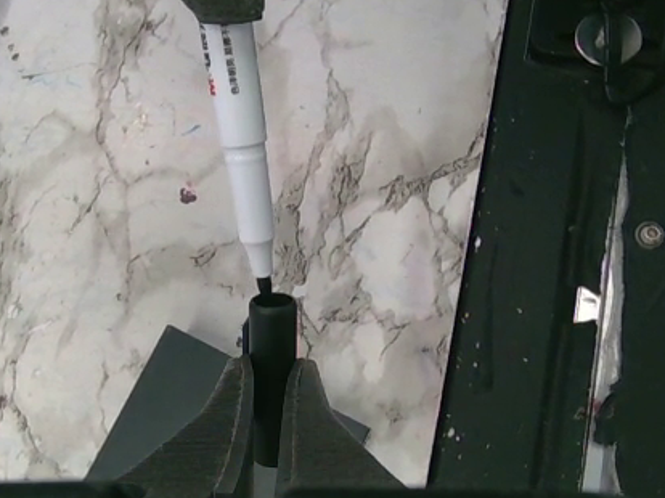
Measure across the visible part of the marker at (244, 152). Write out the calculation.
True size ≈ 5.6 cm
Opposite edges: (226, 26), (264, 293)
Size in the image = sqrt((264 - 226)^2 + (293 - 26)^2) = 270 px
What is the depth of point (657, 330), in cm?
27.0
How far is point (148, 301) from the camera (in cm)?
30.8
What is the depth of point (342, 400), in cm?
28.5
